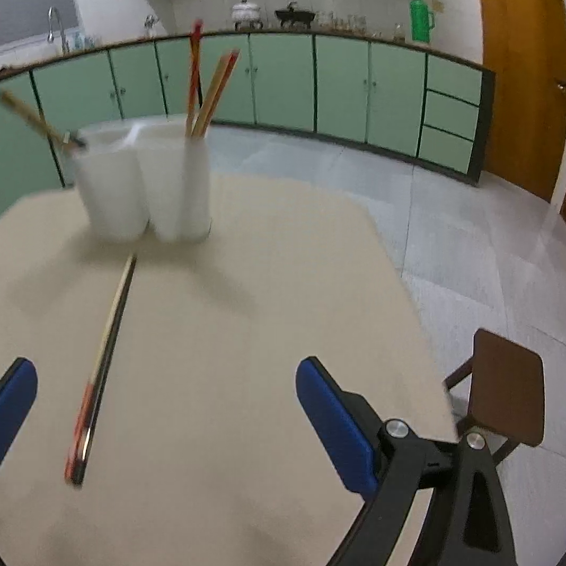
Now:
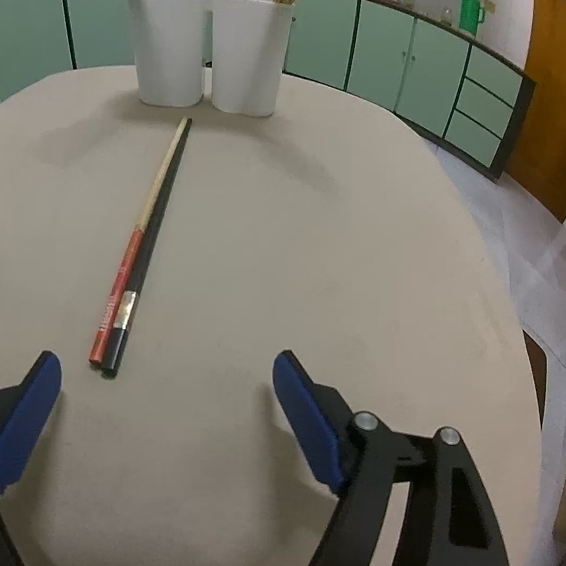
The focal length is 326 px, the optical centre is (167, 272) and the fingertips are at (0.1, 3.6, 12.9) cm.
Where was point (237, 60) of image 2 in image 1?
[166, 196]
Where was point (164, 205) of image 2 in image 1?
[110, 356]
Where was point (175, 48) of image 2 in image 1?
[114, 195]
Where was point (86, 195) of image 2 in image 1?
[54, 350]
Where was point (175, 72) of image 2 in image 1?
[119, 212]
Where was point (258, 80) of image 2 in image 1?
[188, 209]
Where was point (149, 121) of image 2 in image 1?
[101, 262]
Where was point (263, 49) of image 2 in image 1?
[186, 185]
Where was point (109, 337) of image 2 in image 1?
[75, 461]
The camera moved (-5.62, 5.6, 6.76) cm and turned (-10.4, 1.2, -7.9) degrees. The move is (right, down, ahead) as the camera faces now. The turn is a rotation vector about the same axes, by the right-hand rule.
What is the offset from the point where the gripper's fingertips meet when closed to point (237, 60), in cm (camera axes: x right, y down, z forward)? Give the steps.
In image 1: (166, 196)
Lens distortion: too large to triangulate
Depth ≈ 24.3 cm
Right of the camera ≈ 6.3 cm
Down from the camera ≈ -19.1 cm
From the fingertips = (right, down, depth) − fingertips = (6.3, -19.1, 24.3) − (0.1, 3.6, 12.9) = (6.2, -22.7, 11.4) cm
Would the fingertips close on that exact spot? no
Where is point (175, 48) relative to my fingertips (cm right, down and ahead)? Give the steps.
In image 1: (114, 195)
Lens distortion: too large to triangulate
Depth ≈ 24.7 cm
Right of the camera ≈ 0.7 cm
Down from the camera ≈ -20.6 cm
From the fingertips = (right, down, depth) − fingertips = (0.7, -20.6, 24.7) − (0.1, 3.6, 12.9) = (0.6, -24.2, 11.8) cm
Would the fingertips close on that exact spot? no
